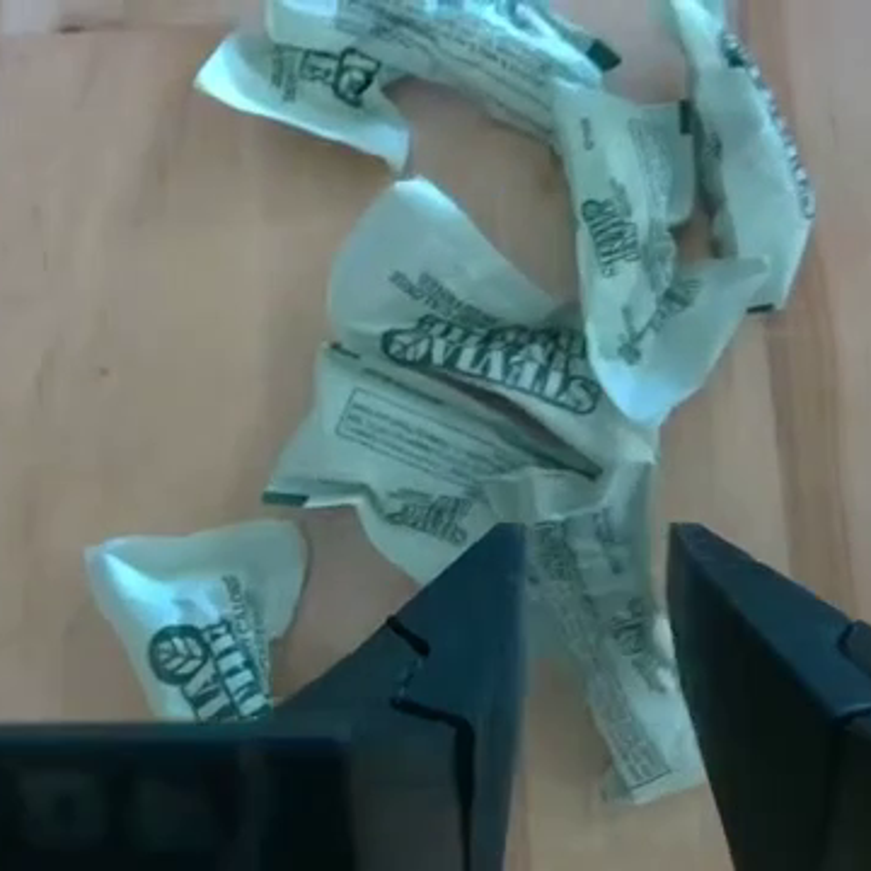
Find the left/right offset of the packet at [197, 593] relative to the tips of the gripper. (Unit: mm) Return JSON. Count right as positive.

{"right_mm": -60}

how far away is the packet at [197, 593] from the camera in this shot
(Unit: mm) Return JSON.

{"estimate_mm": 114}

